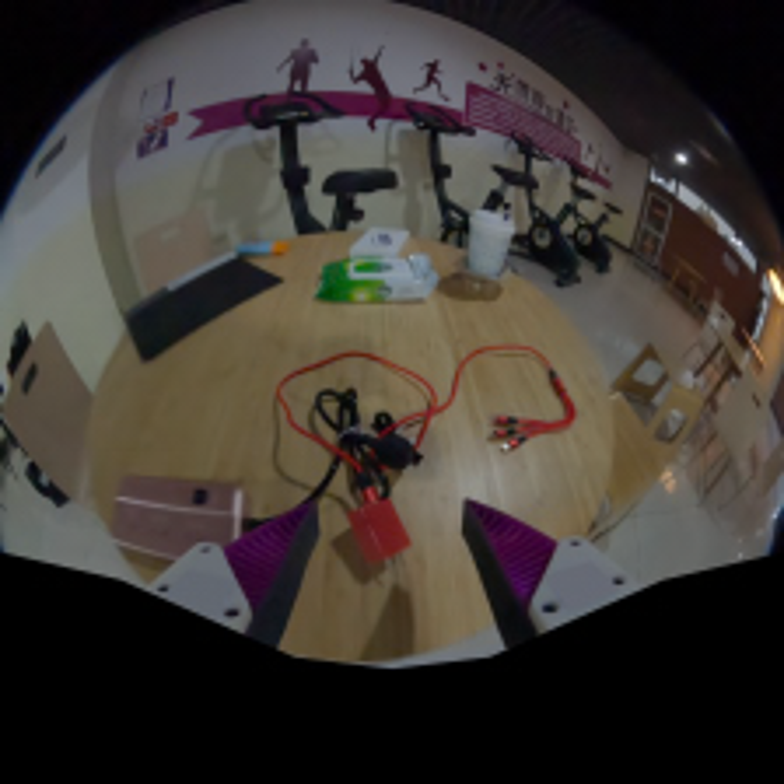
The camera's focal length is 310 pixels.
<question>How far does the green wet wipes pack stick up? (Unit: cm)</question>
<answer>4.7 centimeters</answer>
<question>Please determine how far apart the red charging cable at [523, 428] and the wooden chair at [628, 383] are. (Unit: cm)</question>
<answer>173.1 centimeters</answer>
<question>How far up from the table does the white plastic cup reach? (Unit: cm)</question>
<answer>15.5 centimeters</answer>
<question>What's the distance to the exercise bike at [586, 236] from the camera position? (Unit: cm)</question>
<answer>309.7 centimeters</answer>
